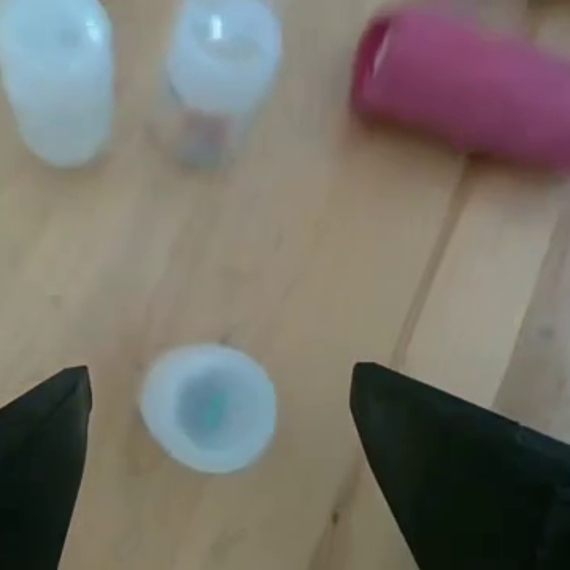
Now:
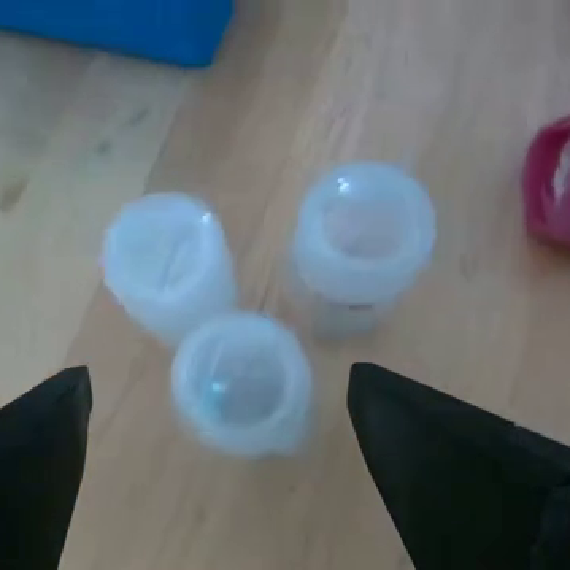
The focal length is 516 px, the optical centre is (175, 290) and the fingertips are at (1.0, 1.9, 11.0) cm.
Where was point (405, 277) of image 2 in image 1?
[257, 86]
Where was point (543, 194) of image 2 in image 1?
[366, 75]
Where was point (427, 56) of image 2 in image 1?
out of view
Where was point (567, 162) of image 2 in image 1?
[385, 46]
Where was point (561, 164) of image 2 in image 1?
[381, 49]
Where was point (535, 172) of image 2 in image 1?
[364, 56]
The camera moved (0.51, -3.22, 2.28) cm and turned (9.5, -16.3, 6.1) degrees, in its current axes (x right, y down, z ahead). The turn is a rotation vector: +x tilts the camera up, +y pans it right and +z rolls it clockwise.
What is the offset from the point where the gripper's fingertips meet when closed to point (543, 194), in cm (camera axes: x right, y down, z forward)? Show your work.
Same point in image 1: (366, 75)
Lens distortion: small
With the camera's turn undone = (366, 75) rotated by (-9.5, 16.3, -6.1) degrees = (515, 117)
Parallax in y = 117 − 194 = -77 px
Pixels from centre = 117 − 290 = -173 px
Depth = (focal length × move down − pixels from centre × move ahead) / parallax = (516 × (-3.22) − (-173) × 2.28) / (-77) = (-1661.52 − (-394.44)) / (-77) = -1267.08 / (-77) = 16.5 cm
Right of the camera = (x − centre x) × depth / focal length = (543 − 175) × 16.5 / 516 = 11.8 cm
Down from the camera = (y − centre y) × depth / focal length = (194 − 290) × 16.5 / 516 = -3.1 cm
From the fingertips = (right, down, depth) − fingertips = (11.8, -3.1, 16.5) − (1.0, 1.9, 11.0) = (10.8, -5.0, 5.5) cm
Is that point where the fingertips would close? no
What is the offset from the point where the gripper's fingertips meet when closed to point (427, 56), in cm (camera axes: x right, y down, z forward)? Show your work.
Same point in image 1: out of view, so can't triangulate
Depth by eye ≈ 19.8 cm
Right of the camera ≈ 9.8 cm
Down from the camera ≈ -9.1 cm
From the fingertips = (right, down, depth) − fingertips = (9.8, -9.1, 19.8) − (1.0, 1.9, 11.0) = (8.8, -11.0, 8.8) cm
Is that point where the fingertips would close? no
